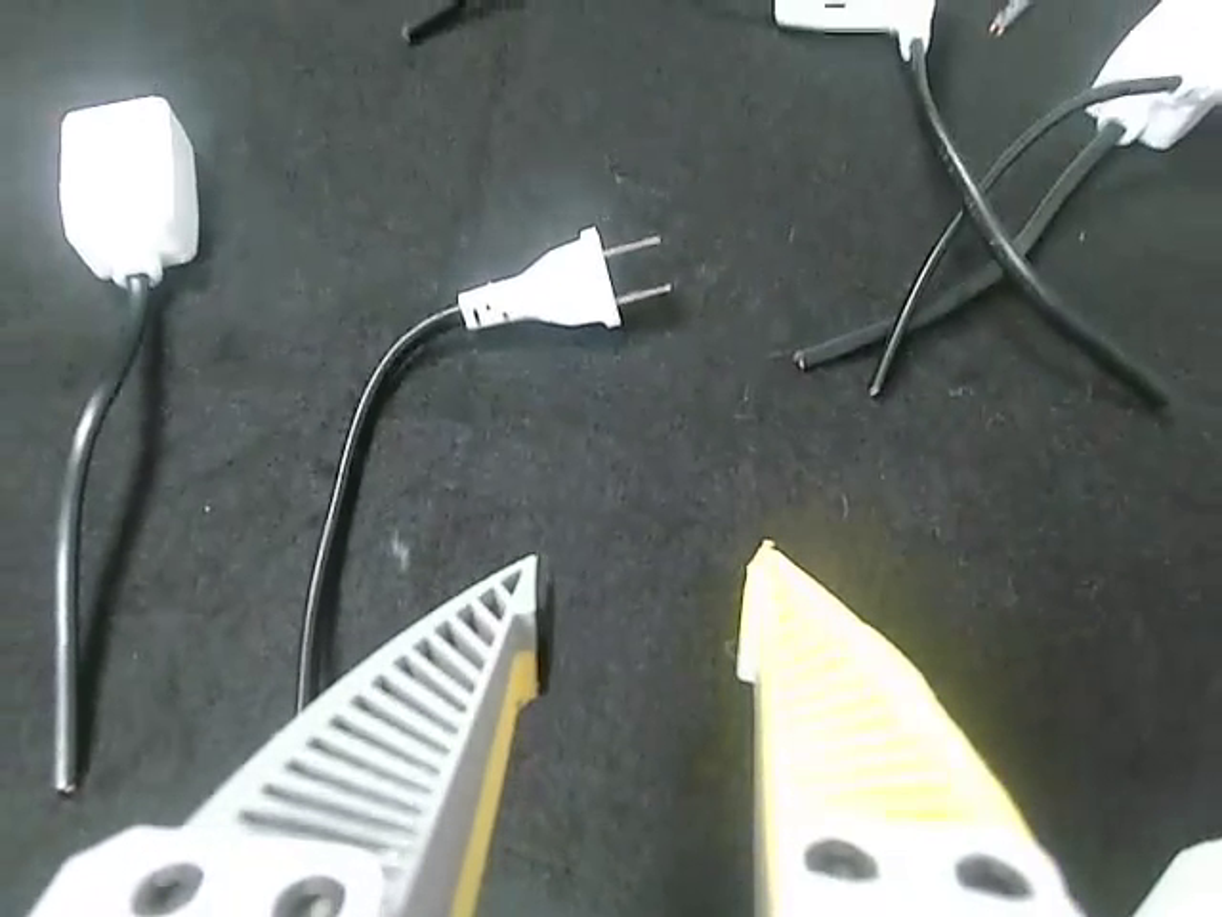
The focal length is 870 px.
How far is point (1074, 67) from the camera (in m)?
0.270
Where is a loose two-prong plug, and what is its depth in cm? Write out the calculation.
Location: (556, 297)
Opposite edges: (563, 243), (564, 326)
Size in pixels = sqrt((564 - 563)**2 + (326 - 243)**2) = 83 px
True size ~ 2.0 cm
Distance from the camera = focal length * true size / size in pixels = 870 * 2.0 / 83 = 21.0 cm
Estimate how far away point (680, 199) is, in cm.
24.5
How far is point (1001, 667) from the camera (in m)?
0.176
